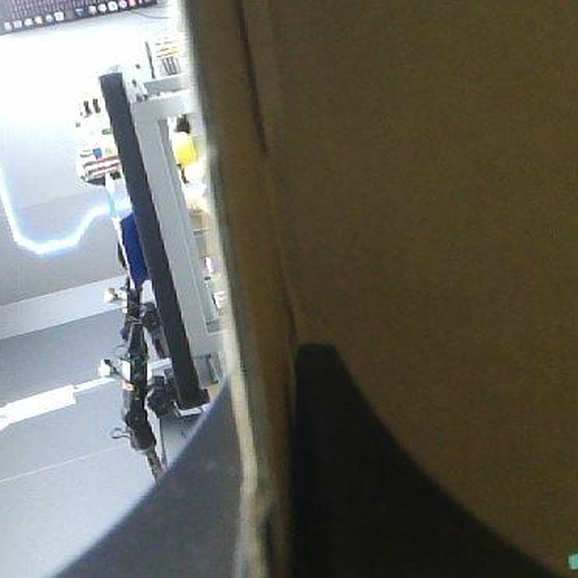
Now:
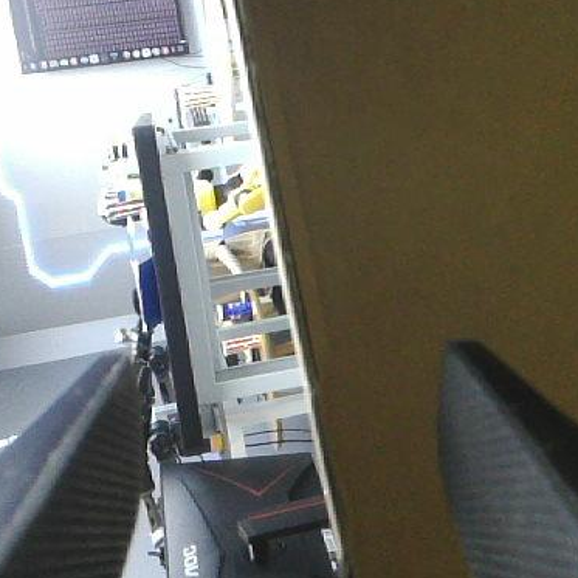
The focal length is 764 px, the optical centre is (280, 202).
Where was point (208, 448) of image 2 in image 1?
[206, 399]
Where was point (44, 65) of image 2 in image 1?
[8, 27]
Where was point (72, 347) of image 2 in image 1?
[64, 313]
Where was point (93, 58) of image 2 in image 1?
[58, 15]
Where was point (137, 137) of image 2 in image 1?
[104, 86]
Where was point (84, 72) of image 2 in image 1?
[50, 30]
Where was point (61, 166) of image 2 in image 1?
[36, 131]
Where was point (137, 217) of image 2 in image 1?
[115, 175]
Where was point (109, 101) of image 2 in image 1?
[79, 60]
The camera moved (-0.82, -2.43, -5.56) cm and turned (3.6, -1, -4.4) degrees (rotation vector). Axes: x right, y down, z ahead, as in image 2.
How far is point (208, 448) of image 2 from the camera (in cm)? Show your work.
In image 1: (206, 399)
Lens distortion: small
Corrected for the turn = (206, 399) rotated by (-3.6, 1, 4.4) degrees = (201, 445)
Shift in x = 201 - 208 = -7 px, too small to triangulate
Depth by eye: about 175.9 cm
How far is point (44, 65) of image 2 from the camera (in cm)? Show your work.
In image 1: (8, 27)
Lens distortion: small
Corrected for the turn = (8, 27) rotated by (-3.6, 1, 4.4) degrees = (38, 58)
Shift in y = 58 - 65 = -7 px, too small to triangulate
Depth by eye: about 479.3 cm
